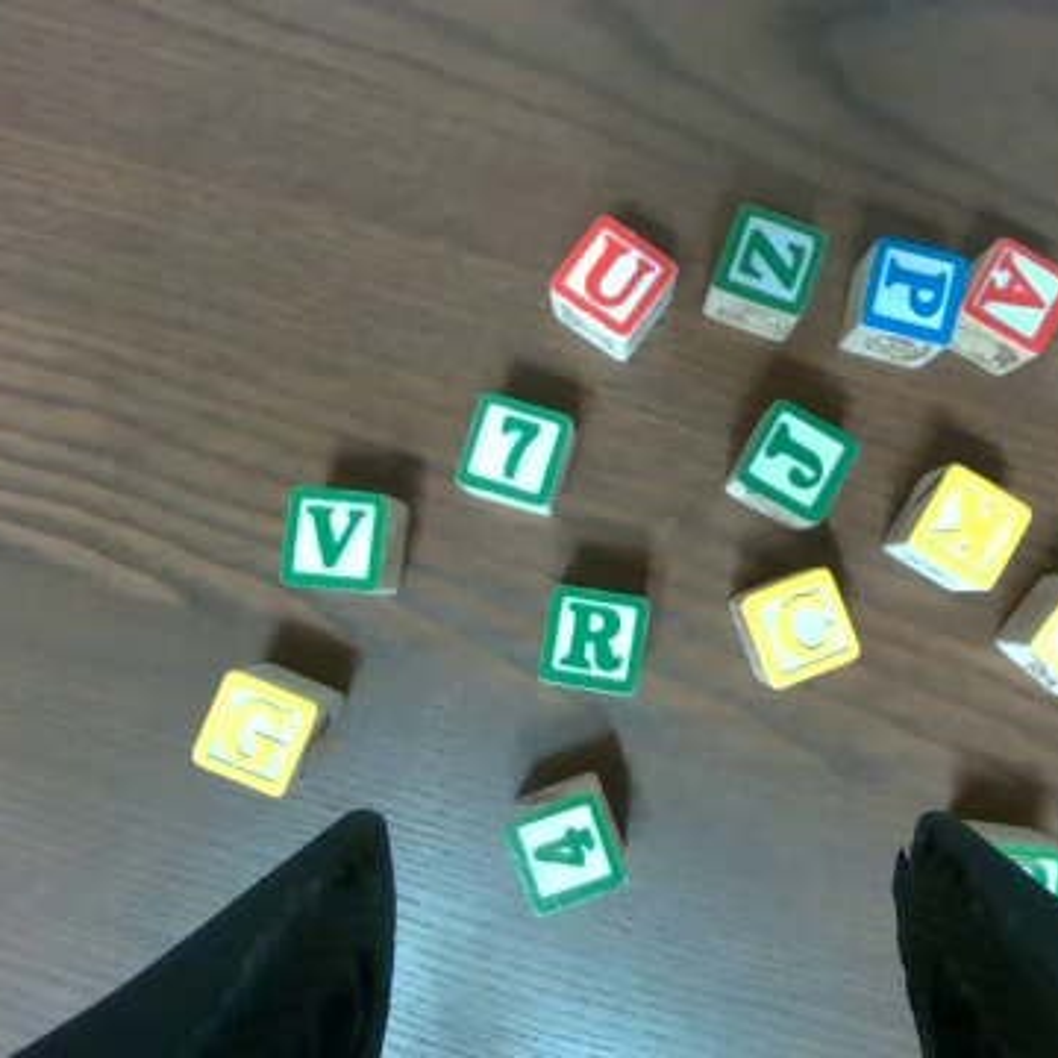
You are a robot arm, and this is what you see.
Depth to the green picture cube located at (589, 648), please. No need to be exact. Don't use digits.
Twenty-nine centimetres.

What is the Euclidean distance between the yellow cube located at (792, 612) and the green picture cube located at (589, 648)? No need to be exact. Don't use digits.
Six centimetres.

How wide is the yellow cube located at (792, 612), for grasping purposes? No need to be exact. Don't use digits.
Three centimetres.

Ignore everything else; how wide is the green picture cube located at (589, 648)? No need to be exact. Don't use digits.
Three centimetres.

